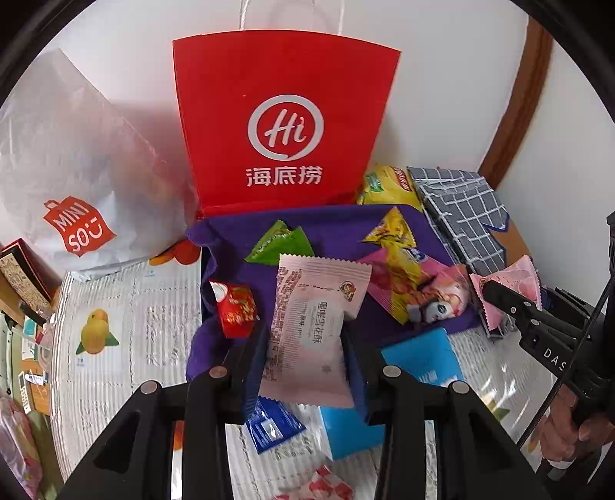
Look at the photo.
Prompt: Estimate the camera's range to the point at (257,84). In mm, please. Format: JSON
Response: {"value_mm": 177}

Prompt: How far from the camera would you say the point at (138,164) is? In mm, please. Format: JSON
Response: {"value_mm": 201}

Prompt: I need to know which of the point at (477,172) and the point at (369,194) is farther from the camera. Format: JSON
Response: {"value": "point at (477,172)"}

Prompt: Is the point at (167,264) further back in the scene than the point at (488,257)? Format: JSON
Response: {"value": false}

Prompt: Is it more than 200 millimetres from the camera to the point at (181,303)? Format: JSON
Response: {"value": true}

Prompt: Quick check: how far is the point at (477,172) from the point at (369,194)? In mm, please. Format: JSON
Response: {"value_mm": 443}

